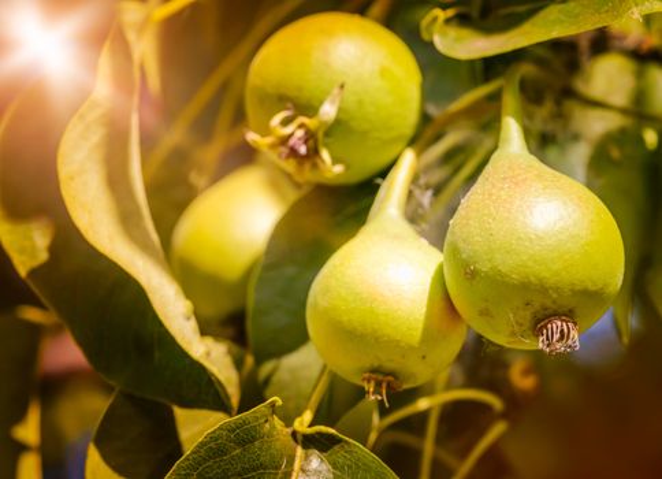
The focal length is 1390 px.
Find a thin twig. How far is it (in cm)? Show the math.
Pixel: (431, 404)
Edges: (371, 431), (497, 396)
Size in the image = sqrt((497 - 371)^2 + (431 - 396)^2) = 131 px
Real size: about 2.8 cm
Depth = focal length * real size / size in the image = 1390 * 2.8 / 131 = 29.7 cm
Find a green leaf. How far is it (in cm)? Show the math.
Pixel: (126, 204)
Edges: (107, 43), (233, 407)
Size in the image = sqrt((233 - 107)^2 + (407 - 43)^2) = 385 px
Real size: about 7.1 cm
Depth = focal length * real size / size in the image = 1390 * 7.1 / 385 = 25.6 cm
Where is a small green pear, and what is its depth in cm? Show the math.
Pixel: (531, 248)
Edges: (506, 81), (550, 352)
Size in the image = sqrt((550 - 506)^2 + (352 - 81)^2) = 275 px
Real size: about 4.3 cm
Depth = focal length * real size / size in the image = 1390 * 4.3 / 275 = 21.7 cm
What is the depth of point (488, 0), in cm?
27.0
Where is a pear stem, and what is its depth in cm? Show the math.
Pixel: (512, 112)
Edges: (512, 151), (516, 65)
Size in the image = sqrt((516 - 512)^2 + (151 - 65)^2) = 86 px
Real size: about 1.5 cm
Depth = focal length * real size / size in the image = 1390 * 1.5 / 86 = 24.2 cm
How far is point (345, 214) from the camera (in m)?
0.264
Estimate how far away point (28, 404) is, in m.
0.316
